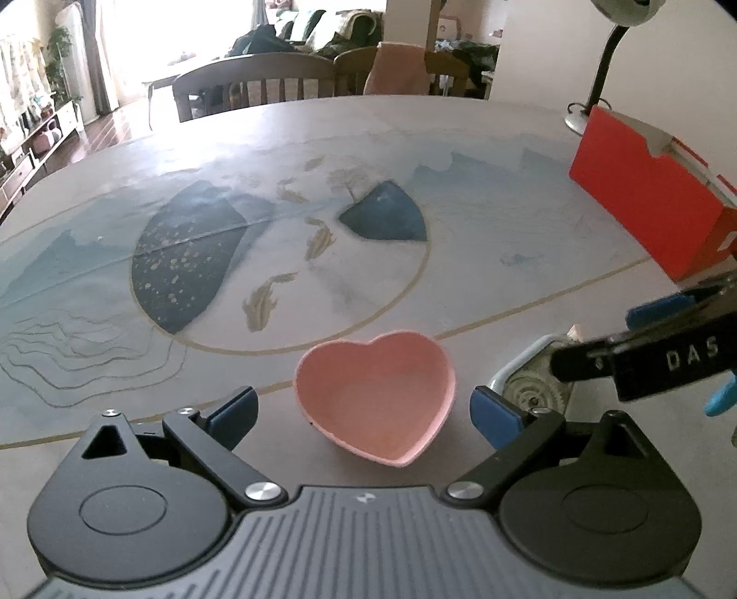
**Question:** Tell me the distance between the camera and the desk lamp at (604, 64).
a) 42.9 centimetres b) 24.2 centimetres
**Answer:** a

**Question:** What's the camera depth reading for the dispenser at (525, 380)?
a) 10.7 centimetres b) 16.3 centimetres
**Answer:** b

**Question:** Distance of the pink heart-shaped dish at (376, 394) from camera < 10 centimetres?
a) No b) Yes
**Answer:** a

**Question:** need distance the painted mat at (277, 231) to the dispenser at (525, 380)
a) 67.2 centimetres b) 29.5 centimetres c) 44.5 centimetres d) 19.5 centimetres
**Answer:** d

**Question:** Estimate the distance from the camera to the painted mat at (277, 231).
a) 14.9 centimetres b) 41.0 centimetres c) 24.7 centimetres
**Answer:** c

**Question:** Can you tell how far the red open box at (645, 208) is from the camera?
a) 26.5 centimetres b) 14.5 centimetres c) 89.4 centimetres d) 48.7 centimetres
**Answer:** a

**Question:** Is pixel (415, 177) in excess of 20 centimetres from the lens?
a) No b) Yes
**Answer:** b

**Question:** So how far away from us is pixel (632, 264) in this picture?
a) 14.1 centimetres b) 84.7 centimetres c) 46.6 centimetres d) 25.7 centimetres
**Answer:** d

